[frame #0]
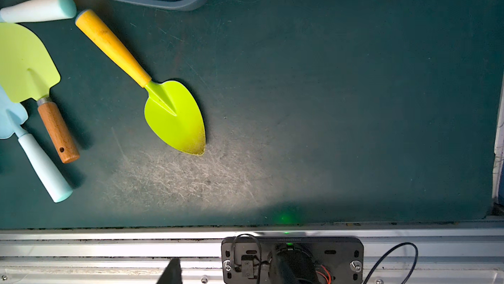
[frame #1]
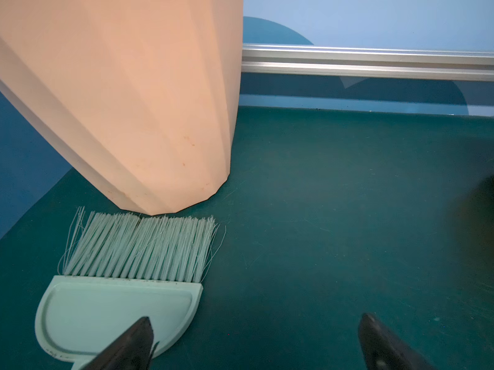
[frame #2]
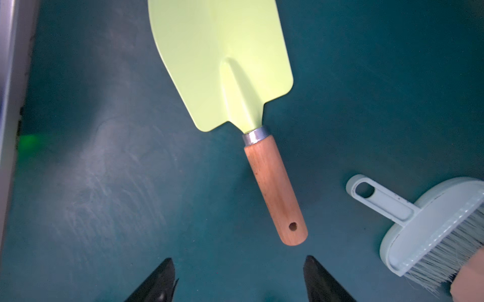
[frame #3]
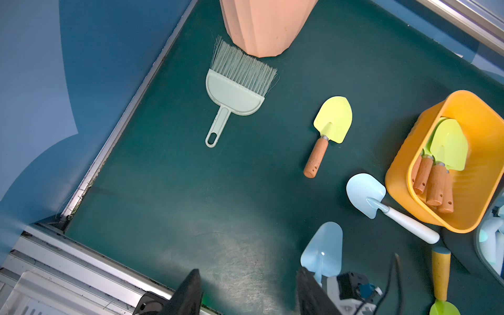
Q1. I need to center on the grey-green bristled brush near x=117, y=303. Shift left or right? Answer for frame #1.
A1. Left.

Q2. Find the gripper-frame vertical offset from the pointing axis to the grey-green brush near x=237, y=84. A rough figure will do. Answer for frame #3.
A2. 7 cm up.

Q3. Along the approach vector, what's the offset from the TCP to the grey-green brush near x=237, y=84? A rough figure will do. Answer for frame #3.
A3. 31 cm.

